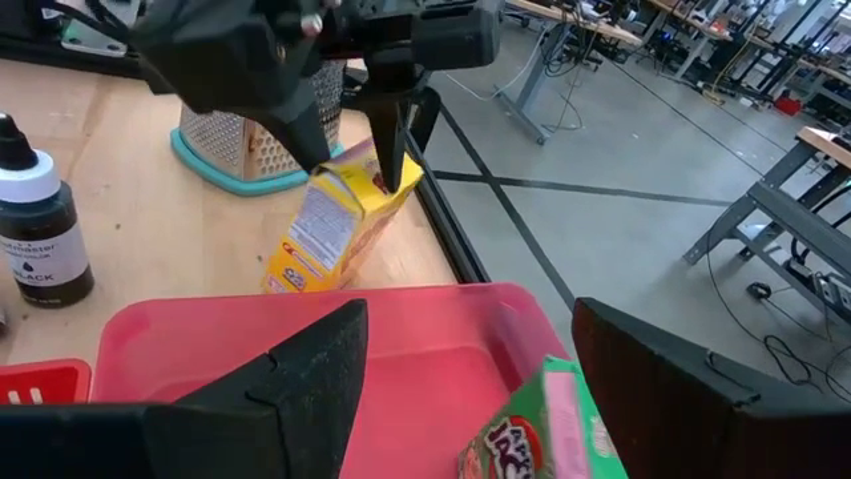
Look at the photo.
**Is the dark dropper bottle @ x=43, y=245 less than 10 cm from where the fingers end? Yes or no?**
No

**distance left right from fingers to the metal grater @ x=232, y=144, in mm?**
Left: 175 mm

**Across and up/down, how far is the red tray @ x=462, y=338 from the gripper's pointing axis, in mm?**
Right: 16 mm / down: 132 mm

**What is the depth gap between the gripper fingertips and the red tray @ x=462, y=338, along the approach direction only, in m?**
Approx. 0.192 m

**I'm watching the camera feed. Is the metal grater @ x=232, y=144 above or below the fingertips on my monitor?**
Above

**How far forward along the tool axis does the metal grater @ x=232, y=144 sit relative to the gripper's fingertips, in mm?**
Approx. 271 mm

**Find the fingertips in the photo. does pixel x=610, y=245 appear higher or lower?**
Higher

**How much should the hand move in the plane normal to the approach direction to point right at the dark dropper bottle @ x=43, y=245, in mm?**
Left: 215 mm / down: 25 mm

